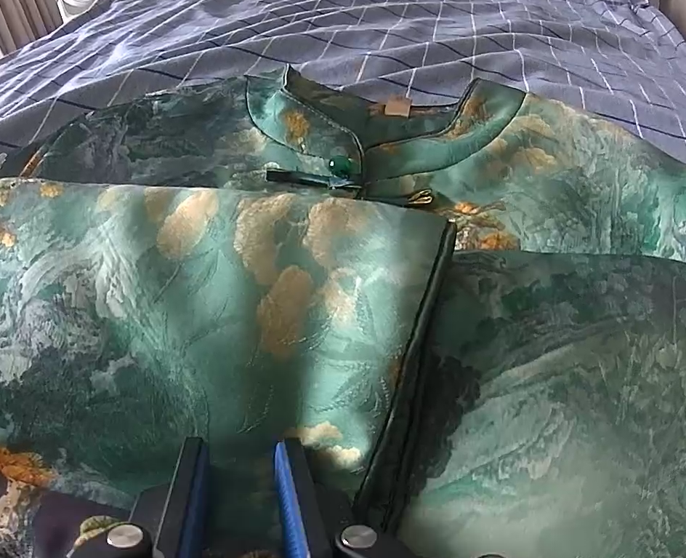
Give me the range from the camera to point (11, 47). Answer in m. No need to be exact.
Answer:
about 1.49 m
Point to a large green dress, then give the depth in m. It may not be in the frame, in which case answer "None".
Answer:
(118, 295), 0.13 m
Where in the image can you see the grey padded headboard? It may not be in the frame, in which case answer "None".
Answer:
None
